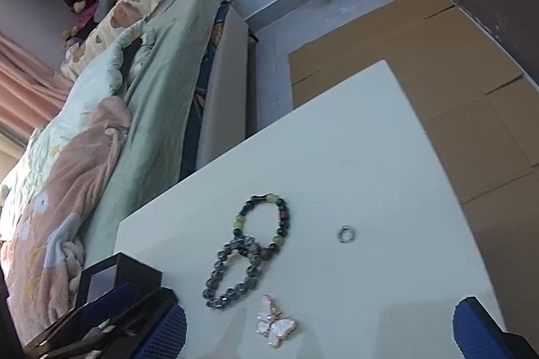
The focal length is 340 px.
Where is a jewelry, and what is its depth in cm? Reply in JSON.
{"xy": [246, 245], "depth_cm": 29.0}
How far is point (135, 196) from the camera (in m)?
0.535
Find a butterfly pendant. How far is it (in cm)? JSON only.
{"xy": [277, 327], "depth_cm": 23.7}
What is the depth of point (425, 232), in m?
0.215
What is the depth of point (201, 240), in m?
0.339
